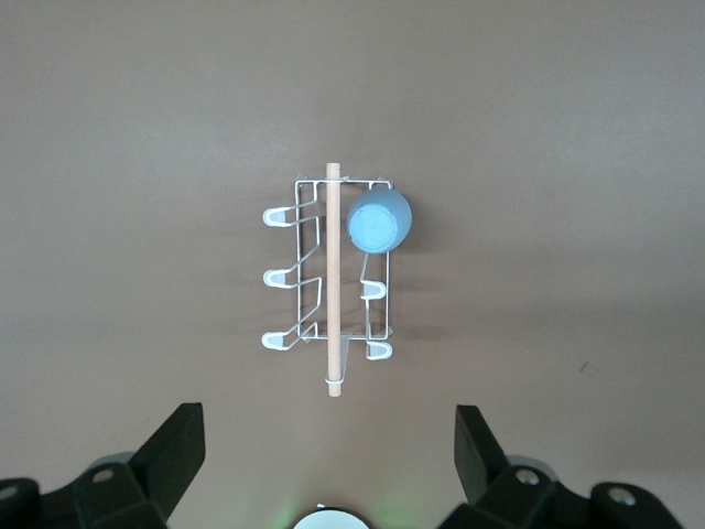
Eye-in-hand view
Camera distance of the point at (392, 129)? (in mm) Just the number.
586

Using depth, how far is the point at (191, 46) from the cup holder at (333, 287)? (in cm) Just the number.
40.1

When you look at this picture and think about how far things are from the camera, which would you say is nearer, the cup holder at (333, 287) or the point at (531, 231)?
cup holder at (333, 287)

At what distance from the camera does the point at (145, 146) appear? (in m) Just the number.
0.603

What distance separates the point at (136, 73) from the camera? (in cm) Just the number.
58.6

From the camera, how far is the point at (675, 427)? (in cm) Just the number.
64.6

